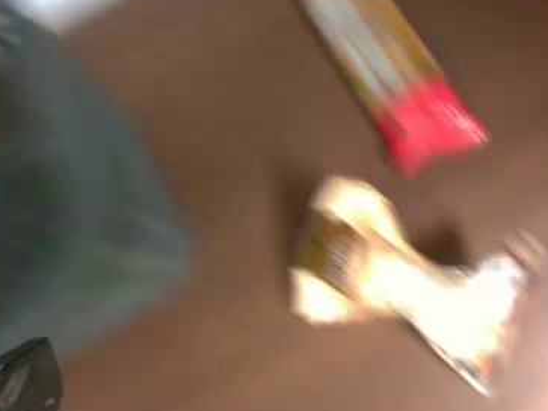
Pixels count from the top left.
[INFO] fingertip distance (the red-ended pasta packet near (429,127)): 418 mm
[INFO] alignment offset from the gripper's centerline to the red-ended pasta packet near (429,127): right 107 mm, then down 80 mm
